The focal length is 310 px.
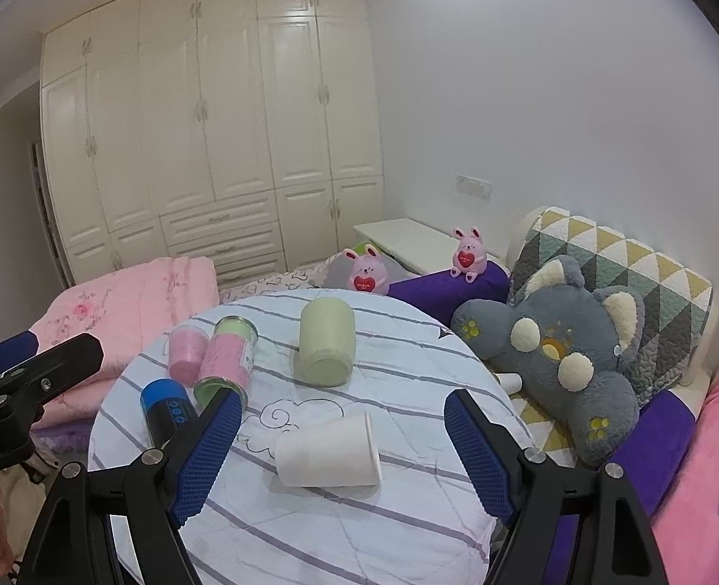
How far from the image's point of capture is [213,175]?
173.7cm

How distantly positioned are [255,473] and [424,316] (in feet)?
1.177

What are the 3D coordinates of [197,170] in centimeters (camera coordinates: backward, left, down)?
(-167.8, 100.6, -78.6)

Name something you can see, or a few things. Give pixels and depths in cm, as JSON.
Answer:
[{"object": "round striped table", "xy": [326, 562], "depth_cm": 17.7}, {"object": "white paper cup", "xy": [328, 452], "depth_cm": 22.9}, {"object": "pale green cup", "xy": [325, 342], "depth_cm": 36.3}]

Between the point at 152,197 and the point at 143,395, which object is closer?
the point at 143,395

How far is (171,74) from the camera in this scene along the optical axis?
1.324m

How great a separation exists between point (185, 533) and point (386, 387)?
280 mm

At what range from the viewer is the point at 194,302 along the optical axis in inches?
43.70

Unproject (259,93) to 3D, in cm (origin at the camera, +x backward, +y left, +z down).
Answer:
(-162.2, 60.7, -127.5)

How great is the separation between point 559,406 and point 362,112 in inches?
81.26

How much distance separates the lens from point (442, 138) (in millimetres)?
1472

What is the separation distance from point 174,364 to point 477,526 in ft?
1.285

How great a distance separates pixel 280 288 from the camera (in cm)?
159.3

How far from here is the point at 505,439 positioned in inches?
3.10

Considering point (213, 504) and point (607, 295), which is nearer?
point (213, 504)

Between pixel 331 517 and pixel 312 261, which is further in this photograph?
pixel 312 261

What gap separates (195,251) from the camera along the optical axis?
6.150 feet

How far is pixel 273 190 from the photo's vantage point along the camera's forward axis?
76.26 inches
